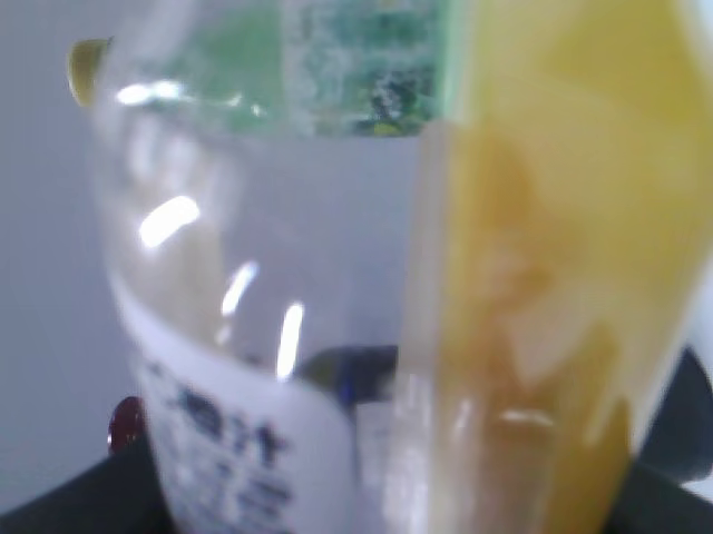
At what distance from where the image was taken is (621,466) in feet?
0.254

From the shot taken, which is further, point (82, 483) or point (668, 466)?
point (668, 466)

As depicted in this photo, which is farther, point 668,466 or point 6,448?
point 6,448

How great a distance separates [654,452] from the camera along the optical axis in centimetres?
23.2

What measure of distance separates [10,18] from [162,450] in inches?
12.66

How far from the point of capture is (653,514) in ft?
0.211

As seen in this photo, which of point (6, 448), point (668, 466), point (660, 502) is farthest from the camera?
point (6, 448)

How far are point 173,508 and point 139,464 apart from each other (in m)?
0.011

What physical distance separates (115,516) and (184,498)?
0.040 ft

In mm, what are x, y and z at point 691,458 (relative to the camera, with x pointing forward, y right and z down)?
(213, 128, 80)

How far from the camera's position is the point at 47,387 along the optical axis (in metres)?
0.300

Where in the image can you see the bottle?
(333,334)

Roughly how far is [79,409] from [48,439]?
23 millimetres

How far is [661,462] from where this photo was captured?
0.225 m

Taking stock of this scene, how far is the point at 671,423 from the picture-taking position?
0.223 m

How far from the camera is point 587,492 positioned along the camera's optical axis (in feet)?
0.231

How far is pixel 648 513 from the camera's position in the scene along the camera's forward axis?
0.065 meters

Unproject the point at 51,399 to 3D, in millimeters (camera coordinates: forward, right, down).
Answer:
(299, -167, 81)
